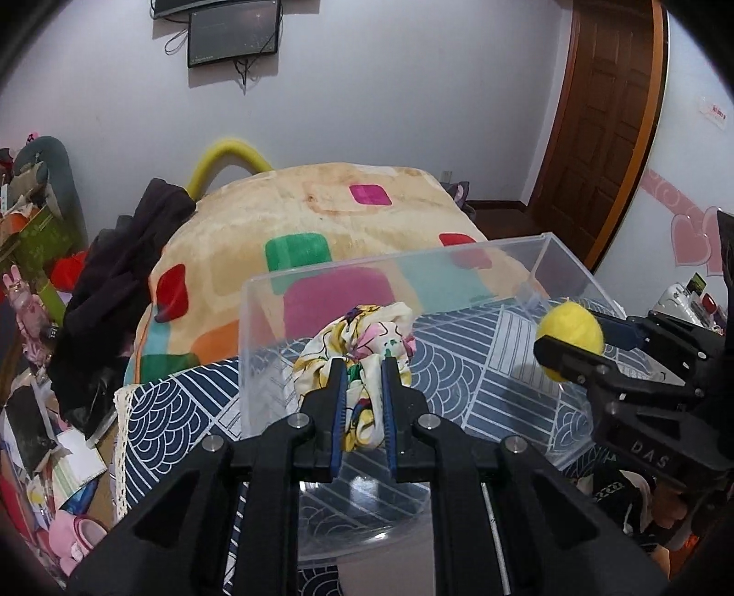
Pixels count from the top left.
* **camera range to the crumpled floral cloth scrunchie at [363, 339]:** 5.2 inches
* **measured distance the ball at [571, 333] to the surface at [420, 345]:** 4.7 inches
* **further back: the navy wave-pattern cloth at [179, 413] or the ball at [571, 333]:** the navy wave-pattern cloth
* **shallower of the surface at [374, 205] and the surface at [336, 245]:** the surface at [336, 245]
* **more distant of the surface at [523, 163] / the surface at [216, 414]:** the surface at [523, 163]
